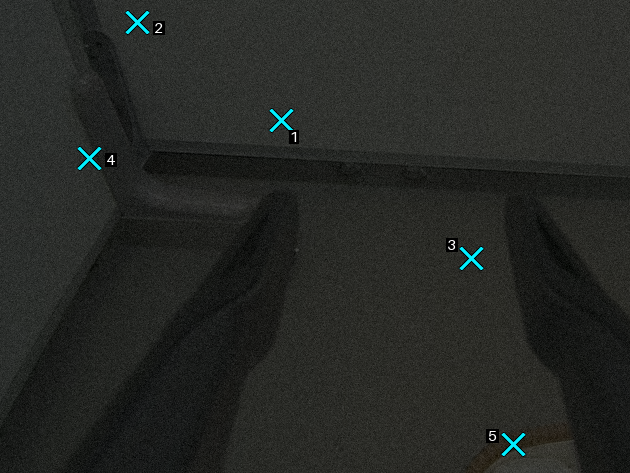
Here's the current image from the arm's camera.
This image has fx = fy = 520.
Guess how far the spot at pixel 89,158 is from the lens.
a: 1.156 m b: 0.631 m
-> b
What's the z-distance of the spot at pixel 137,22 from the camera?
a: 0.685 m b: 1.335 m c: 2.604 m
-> a
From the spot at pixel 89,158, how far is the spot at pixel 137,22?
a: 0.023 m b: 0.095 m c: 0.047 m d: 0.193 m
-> d
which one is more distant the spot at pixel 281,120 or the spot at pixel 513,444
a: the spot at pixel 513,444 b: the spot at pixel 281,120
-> b
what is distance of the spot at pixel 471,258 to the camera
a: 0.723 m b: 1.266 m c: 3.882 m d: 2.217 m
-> a
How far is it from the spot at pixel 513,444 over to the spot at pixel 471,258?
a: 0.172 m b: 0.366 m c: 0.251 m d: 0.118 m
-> b
